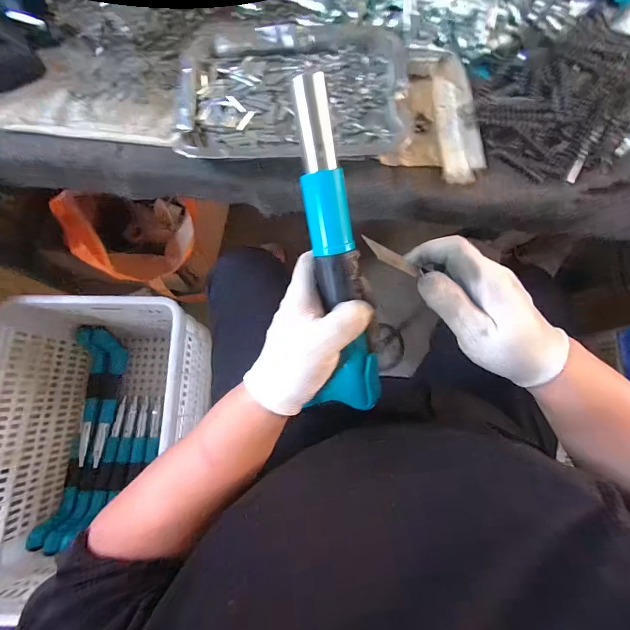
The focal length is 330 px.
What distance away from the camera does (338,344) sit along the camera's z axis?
22.6 centimetres

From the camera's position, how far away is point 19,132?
1.232ft

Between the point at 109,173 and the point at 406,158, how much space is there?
0.357 metres

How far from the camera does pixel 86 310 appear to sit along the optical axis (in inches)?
27.62

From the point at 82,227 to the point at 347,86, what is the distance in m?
0.534

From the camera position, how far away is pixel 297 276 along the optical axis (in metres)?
0.258

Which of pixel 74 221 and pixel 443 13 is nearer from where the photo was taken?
pixel 443 13

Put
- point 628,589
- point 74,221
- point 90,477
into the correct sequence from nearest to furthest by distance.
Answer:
point 628,589 < point 74,221 < point 90,477

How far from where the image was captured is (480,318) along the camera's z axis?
0.739 feet

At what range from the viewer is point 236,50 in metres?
0.397

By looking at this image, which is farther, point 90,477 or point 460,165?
point 90,477

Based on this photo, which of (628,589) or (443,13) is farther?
(443,13)

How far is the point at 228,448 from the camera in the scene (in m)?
0.252

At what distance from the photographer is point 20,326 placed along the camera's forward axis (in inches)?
26.78

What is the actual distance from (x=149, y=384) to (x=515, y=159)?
3.062 ft

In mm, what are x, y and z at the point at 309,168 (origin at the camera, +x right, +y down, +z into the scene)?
(-4, -102, 228)

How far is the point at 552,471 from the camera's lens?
21.3 cm

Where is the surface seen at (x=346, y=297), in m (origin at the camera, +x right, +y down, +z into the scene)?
(0.024, -0.013, 0.248)

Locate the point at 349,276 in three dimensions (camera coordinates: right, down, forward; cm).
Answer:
(2.6, -2.9, 24.6)

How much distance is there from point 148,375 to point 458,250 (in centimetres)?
89.5

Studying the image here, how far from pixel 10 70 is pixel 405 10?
477mm

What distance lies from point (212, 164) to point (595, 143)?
1.412 feet

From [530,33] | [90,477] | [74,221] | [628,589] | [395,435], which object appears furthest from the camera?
[90,477]
